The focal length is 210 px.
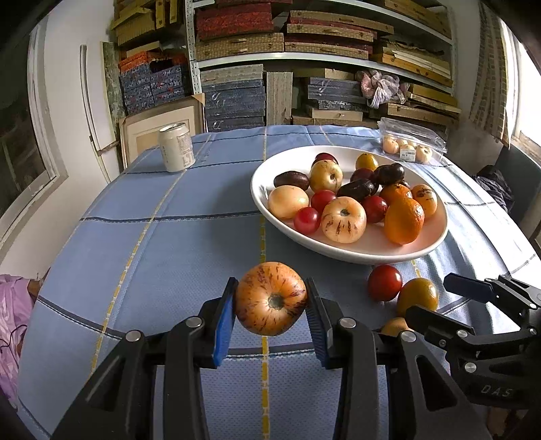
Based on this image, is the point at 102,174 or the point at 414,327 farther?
the point at 102,174

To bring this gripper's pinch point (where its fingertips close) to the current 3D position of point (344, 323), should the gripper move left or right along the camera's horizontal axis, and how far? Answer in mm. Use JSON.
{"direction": "right", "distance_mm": 30}

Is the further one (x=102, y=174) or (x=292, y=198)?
(x=102, y=174)

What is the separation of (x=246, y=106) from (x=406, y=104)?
3.482 ft

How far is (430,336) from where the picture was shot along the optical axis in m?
0.086

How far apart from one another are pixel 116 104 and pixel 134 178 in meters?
1.295

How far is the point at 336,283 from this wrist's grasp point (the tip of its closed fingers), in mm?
75

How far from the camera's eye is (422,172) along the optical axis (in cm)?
34.9

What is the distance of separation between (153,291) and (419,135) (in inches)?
23.17

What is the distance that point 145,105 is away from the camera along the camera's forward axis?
108.0 cm

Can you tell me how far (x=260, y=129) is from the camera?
0.530m

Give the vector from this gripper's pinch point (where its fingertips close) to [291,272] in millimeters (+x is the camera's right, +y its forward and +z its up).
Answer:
(11, -22, 13)

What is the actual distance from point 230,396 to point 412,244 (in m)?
0.214

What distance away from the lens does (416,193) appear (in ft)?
0.667

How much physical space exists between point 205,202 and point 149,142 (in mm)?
1208

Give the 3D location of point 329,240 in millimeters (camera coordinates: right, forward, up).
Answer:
(55, 192, -9)

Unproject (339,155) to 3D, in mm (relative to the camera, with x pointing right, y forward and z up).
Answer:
(117, 329, 129)

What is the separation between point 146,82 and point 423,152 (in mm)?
1609

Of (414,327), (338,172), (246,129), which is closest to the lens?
(414,327)

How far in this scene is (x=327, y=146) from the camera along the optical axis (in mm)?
331

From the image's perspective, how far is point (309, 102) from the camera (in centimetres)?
115.1

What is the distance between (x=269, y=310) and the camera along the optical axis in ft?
0.319

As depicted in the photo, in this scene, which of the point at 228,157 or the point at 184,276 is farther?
the point at 228,157

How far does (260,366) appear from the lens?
0.126m

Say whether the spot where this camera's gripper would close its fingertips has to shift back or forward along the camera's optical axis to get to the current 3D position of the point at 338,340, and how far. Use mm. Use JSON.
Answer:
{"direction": "back", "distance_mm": 58}

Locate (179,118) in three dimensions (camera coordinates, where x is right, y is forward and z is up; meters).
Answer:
(-0.566, 1.051, 0.684)

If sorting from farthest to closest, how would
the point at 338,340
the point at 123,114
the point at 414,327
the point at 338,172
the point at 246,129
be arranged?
1. the point at 123,114
2. the point at 246,129
3. the point at 338,172
4. the point at 414,327
5. the point at 338,340
